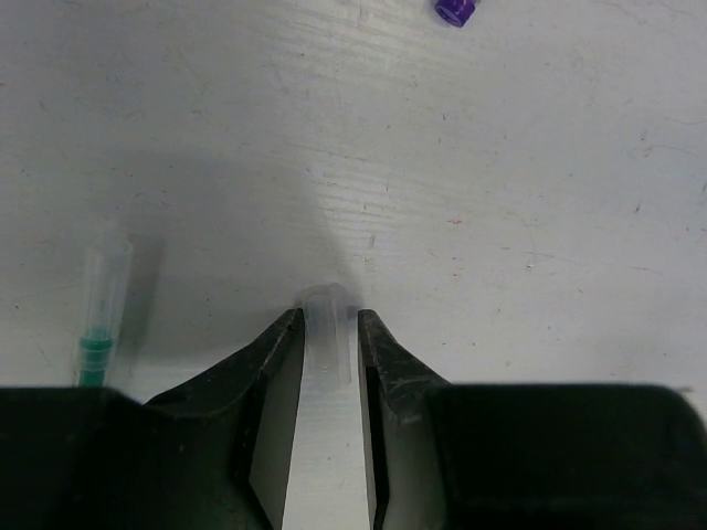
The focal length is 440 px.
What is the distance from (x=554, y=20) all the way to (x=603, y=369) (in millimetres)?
159

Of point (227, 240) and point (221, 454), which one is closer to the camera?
point (221, 454)

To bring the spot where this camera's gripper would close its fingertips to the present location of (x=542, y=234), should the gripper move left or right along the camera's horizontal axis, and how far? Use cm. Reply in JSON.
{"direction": "right", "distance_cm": 7.8}

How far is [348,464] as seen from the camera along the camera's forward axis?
193 millimetres

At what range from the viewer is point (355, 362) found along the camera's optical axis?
16.6cm

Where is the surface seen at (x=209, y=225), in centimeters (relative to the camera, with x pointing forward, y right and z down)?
(12.7, -4.0, -1.3)

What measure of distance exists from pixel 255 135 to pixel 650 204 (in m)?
0.150

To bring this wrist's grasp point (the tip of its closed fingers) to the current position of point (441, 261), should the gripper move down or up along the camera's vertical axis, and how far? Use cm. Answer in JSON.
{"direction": "up", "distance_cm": 2.0}

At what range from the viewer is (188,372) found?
0.150 meters

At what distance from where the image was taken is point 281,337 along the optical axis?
11.3 cm

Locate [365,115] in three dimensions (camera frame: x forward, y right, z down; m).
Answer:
(0.123, 0.006, -0.044)

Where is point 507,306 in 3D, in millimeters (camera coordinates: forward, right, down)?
(172, 65, 15)

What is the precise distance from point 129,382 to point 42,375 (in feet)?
0.084

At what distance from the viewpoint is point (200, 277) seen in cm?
13.4

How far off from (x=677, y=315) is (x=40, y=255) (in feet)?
0.840

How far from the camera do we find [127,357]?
0.141 metres

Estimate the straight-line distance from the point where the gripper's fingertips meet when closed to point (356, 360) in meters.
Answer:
0.026

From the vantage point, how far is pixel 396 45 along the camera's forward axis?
0.117 metres

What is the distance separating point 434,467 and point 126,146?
11.0 cm

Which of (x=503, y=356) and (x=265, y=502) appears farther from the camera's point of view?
(x=503, y=356)

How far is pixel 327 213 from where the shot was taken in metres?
0.135

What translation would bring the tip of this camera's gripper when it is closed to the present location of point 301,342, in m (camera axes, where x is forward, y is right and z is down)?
(0.000, -0.010, 0.009)

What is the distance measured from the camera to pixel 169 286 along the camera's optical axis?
133 mm

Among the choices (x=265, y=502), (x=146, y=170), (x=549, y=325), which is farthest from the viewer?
(x=549, y=325)

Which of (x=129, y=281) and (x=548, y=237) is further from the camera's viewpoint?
(x=548, y=237)

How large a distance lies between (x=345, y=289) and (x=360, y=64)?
71 millimetres

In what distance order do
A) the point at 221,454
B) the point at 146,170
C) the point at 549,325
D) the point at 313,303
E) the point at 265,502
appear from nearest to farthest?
the point at 221,454 → the point at 265,502 → the point at 146,170 → the point at 313,303 → the point at 549,325
